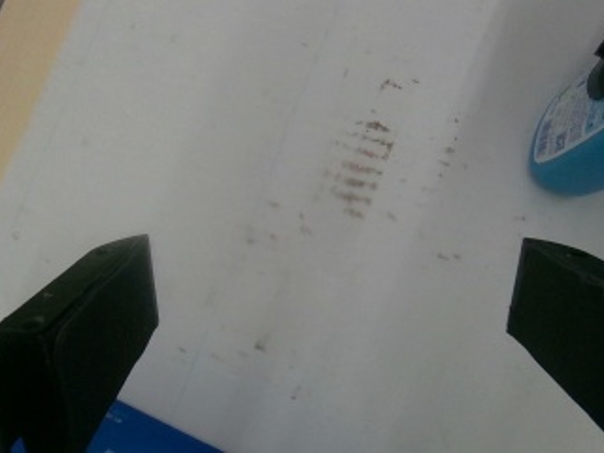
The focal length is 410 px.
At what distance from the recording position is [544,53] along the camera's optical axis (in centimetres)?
29.3

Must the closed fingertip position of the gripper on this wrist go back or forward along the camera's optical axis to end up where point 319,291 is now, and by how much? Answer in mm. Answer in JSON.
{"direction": "forward", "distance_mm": 173}

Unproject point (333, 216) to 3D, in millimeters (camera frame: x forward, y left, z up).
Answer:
(291, -22, 7)

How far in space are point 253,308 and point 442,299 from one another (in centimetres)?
13.0

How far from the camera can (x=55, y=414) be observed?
61mm

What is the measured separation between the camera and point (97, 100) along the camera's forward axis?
31.2 centimetres

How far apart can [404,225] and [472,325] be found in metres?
0.081

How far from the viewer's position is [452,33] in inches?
11.74

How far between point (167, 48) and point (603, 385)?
33.2 cm

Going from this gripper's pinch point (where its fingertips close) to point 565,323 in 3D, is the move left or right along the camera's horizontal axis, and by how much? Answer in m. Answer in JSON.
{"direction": "right", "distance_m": 0.044}

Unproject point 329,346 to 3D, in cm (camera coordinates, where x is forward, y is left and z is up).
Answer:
(28.2, -1.9, -8.2)

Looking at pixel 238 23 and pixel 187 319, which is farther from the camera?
pixel 238 23

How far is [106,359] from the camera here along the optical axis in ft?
0.238

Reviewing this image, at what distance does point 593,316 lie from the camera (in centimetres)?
7.2

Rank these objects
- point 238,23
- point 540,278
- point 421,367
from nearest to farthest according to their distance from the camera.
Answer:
point 540,278 < point 421,367 < point 238,23

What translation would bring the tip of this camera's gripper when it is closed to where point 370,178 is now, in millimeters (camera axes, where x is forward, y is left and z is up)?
(179, -42, 42)

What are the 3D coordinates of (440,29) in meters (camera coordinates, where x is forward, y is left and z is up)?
(0.299, -0.101, 0.143)

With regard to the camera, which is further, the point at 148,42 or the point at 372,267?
the point at 148,42

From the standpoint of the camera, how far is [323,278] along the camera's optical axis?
0.942ft

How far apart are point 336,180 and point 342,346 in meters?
0.116

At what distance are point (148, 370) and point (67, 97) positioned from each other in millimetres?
219

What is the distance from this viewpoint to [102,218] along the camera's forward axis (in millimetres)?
302

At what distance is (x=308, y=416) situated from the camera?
0.278m

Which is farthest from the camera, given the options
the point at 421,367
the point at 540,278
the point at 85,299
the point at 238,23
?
the point at 238,23

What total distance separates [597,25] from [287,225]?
259 mm

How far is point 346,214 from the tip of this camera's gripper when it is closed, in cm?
17.9

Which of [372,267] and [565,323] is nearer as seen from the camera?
[565,323]
